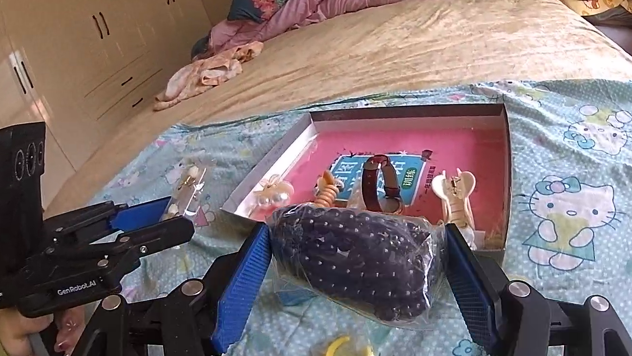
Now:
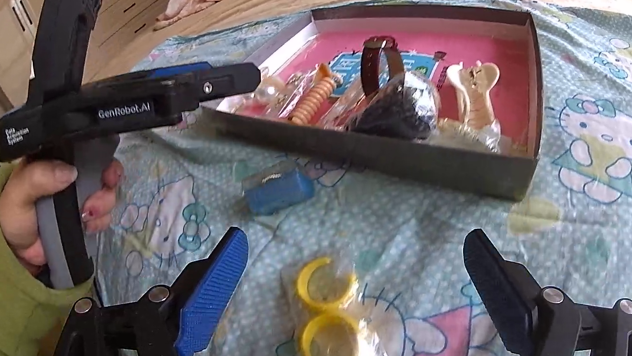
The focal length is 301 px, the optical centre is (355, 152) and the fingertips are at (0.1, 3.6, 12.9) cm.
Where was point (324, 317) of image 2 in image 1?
out of view
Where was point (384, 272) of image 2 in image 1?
[392, 344]
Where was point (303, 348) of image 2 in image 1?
out of view
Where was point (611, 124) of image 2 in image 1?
[576, 199]
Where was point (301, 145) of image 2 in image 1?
[315, 247]
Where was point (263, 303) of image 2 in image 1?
out of view
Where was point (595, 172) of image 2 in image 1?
[560, 246]
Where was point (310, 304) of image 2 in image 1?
out of view
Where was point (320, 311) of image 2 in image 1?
out of view
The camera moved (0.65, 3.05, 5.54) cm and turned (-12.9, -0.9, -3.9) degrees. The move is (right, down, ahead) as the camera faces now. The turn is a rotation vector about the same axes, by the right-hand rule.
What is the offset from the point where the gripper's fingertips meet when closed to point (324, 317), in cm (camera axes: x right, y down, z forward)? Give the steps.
Same point in image 1: out of view, so can't triangulate
Depth by eye ≈ 15.1 cm
Right of the camera ≈ -1.8 cm
Down from the camera ≈ 9.3 cm
From the fingertips = (right, down, depth) − fingertips = (-1.8, 9.3, 15.1) − (0.1, 3.6, 12.9) = (-1.9, 5.7, 2.2) cm
If I closed now, would that point be between the fingertips? no
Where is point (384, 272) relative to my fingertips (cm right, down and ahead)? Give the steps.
Same point in image 1: (392, 344)
Lens distortion: too large to triangulate
Depth by eye ≈ 17.2 cm
Right of the camera ≈ 1.7 cm
Down from the camera ≈ 7.2 cm
From the fingertips = (right, down, depth) − fingertips = (1.7, 7.2, 17.2) − (0.1, 3.6, 12.9) = (1.6, 3.6, 4.3) cm
If I closed now, would that point be between the fingertips? no
